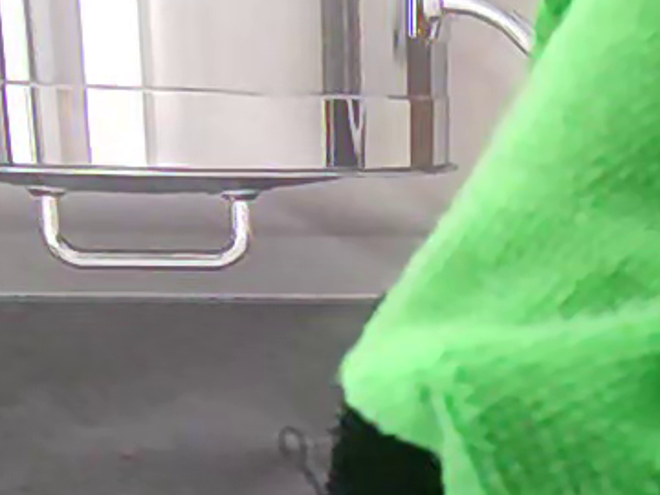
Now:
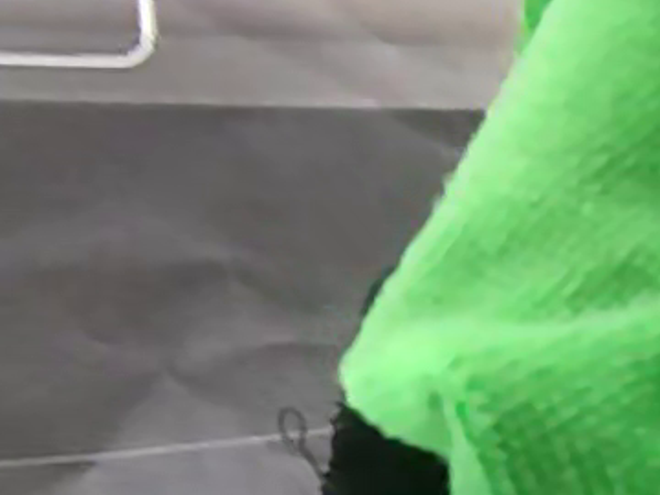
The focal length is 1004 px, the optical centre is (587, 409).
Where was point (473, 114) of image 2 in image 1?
hidden
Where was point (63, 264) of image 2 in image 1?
[146, 452]
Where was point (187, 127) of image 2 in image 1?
[273, 320]
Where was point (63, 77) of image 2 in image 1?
[157, 276]
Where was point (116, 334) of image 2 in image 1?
out of view
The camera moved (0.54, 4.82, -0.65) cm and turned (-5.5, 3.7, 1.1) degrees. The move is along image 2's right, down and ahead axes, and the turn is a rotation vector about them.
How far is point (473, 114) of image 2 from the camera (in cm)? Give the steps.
Match in image 1: hidden, so can't triangulate
Depth by eye ≈ 51.5 cm
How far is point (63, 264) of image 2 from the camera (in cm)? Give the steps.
Match in image 1: (146, 452)
Lens distortion: small
Corrected for the turn = (146, 452) rotated by (5.5, -3.7, -1.1) degrees = (66, 365)
Parallax in y = 365 - 264 = 101 px
Pixels from centre = 365 - 409 = -44 px
Depth = (focal length × move down - pixels from centre × move ahead) / parallax = (1004 × 4.82 - (-44) × (-0.65)) / 101 = (4839.28 - 28.6) / 101 = 4810.68 / 101 = 47.6 cm
